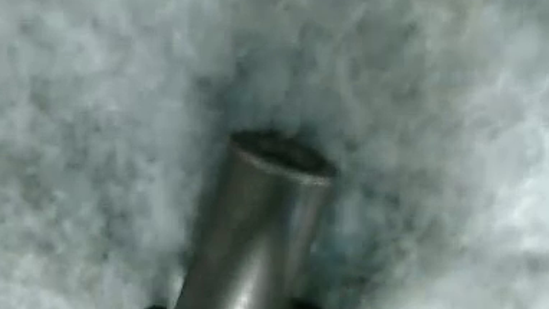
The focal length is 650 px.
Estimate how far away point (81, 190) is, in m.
0.105
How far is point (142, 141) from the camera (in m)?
0.101
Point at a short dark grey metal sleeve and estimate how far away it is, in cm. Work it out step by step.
Location: (253, 246)
Endpoints: (196, 227), (302, 264)
Size in pixels = sqrt((302 - 196)**2 + (264 - 227)**2) = 112 px
Actual size ~ 1.8 cm
Depth = focal length * actual size / size in pixels = 650 * 1.8 / 112 = 10.4 cm
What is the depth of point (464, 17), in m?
0.092
